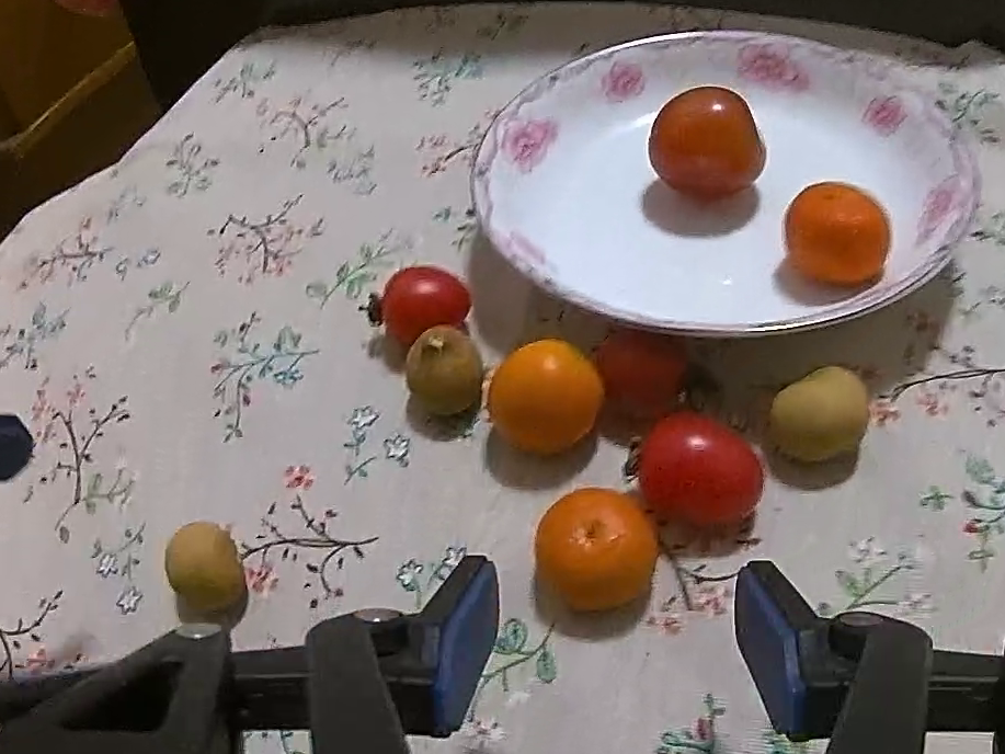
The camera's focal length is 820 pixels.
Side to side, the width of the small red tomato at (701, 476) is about 34mm.
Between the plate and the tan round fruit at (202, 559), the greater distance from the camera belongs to the plate.
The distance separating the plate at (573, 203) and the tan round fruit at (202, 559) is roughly 182mm.
